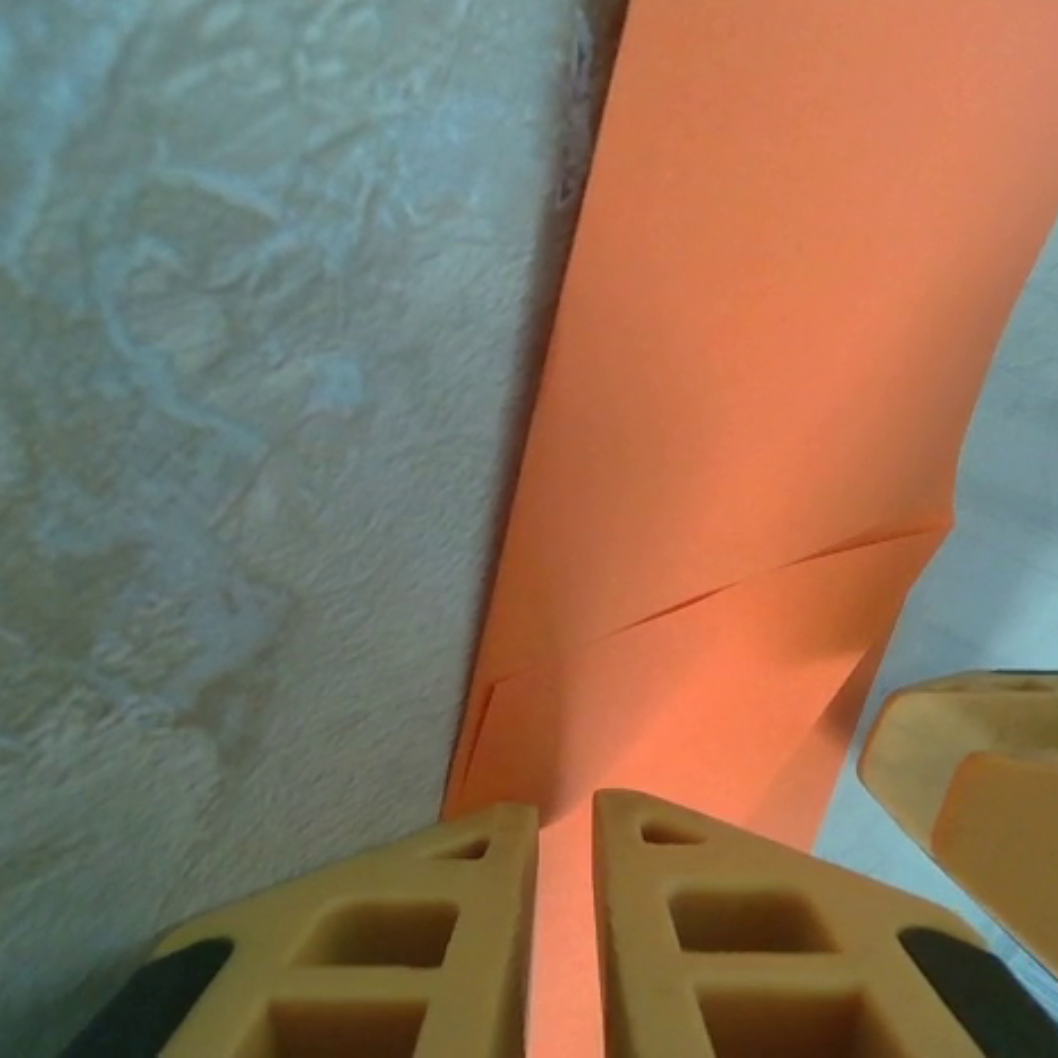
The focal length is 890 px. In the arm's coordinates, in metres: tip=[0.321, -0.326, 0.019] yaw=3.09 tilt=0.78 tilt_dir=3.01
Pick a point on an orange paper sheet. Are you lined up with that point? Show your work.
Orange paper sheet: at (841, 152)
Where the gripper would land, going straight down: (542, 820)
Offset right in the picture ≈ 0.038 m
Offset up in the picture ≈ 0.064 m
Picture right, in the arm's axes = (cos(yaw), sin(yaw)) = (cos(3.09), sin(3.09)) = (-0.999, 0.052)
Picture up, in the arm's axes = (-sin(yaw), cos(yaw)) = (-0.052, -0.999)
Move = offset right * picture right + offset up * picture up = 0.038 * (-0.999, 0.052) + 0.064 * (-0.052, -0.999) = (-0.041, -0.062) m
Goal = tip + move = (0.321, -0.326) + (-0.041, -0.062) = (0.280, -0.388) m
Distance to move = sqrt((-0.041)^2 + (-0.062)^2) = 0.074 m
Lined up (within 0.02 m)? 0.074 >= 0.02, so no
